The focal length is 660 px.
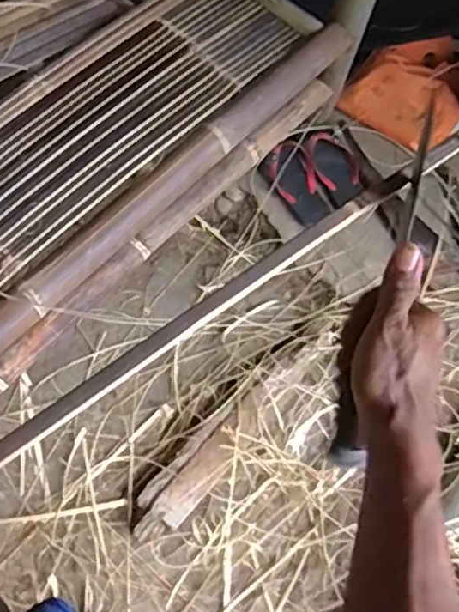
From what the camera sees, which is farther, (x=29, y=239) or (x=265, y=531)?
(x=265, y=531)

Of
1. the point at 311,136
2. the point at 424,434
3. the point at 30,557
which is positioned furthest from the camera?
the point at 311,136

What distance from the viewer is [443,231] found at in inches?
57.83

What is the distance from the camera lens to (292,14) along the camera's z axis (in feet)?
4.28

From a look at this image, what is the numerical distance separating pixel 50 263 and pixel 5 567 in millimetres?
564

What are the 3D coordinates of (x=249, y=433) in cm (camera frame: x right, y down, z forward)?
(3.6, 23.8, 127.3)

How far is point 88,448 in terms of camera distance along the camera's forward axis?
4.196 feet

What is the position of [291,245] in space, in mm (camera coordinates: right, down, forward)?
(137, -134, 1484)

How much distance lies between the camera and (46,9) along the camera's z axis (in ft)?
4.16

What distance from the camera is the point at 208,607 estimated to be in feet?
3.93

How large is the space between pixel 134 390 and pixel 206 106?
0.57m

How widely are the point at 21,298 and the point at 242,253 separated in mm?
562

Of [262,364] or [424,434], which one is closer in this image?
[424,434]

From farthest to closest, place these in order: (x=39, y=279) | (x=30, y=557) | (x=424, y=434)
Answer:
(x=30, y=557) → (x=39, y=279) → (x=424, y=434)

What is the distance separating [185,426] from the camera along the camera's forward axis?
51.35 inches

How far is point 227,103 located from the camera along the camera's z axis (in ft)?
3.98

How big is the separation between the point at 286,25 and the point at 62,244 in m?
0.63

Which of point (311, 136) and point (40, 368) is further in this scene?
point (311, 136)

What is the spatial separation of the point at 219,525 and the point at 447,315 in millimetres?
615

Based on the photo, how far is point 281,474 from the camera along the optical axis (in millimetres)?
1282

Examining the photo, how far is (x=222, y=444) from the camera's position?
1.24 meters

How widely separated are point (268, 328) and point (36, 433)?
104.5cm

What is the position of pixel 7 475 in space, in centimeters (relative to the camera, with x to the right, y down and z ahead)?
(-41.8, 31.7, 124.5)
